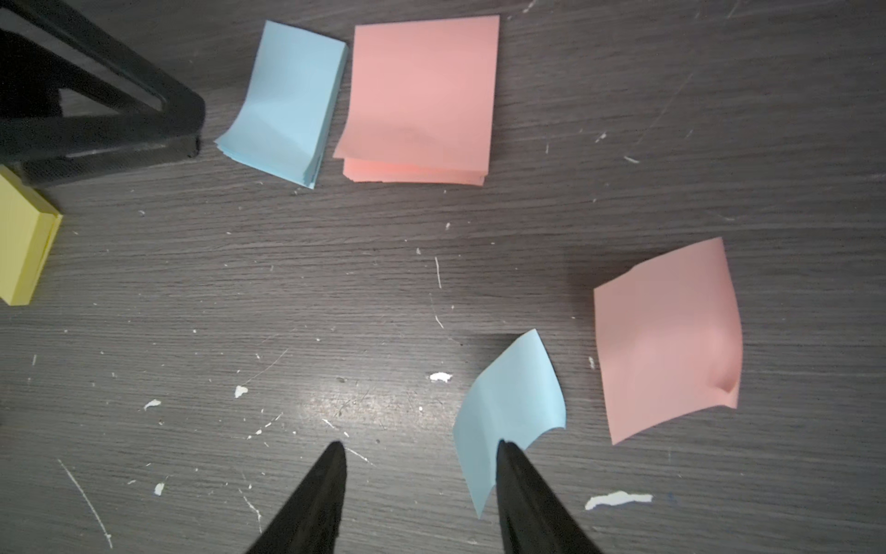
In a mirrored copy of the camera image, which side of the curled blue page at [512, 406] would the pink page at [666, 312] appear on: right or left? left
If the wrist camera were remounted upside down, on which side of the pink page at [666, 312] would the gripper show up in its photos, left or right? right
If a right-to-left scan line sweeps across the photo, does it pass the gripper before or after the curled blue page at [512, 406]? after
